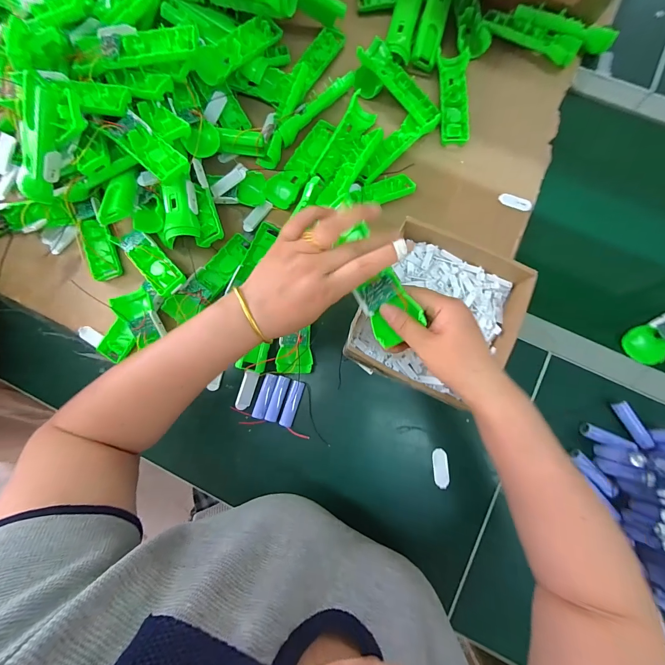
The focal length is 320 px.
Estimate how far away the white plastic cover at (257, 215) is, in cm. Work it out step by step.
Edges: (269, 202), (243, 231)
Real size ≈ 6.1 cm
Apparent size = √((269 - 243)² + (231 - 202)²) = 39 px
Depth = focal length × real size / apparent size = 320 × 6.1 / 39 = 50.1 cm
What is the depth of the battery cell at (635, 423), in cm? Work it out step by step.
Edges: (617, 402), (651, 449)
Real size ≈ 7.9 cm
Apparent size = √((651 - 617)² + (449 - 402)²) = 58 px
Depth = focal length × real size / apparent size = 320 × 7.9 / 58 = 43.6 cm
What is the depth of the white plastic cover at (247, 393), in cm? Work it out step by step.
Edges: (252, 371), (240, 411)
Real size ≈ 6.0 cm
Apparent size = √((252 - 240)² + (411 - 371)²) = 42 px
Depth = focal length × real size / apparent size = 320 × 6.0 / 42 = 45.7 cm
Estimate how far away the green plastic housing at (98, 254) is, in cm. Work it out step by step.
Edges: (90, 218), (110, 280)
Real size ≈ 10.0 cm
Apparent size = √((110 - 90)² + (280 - 218)²) = 65 px
Depth = focal length × real size / apparent size = 320 × 10.0 / 65 = 49.2 cm
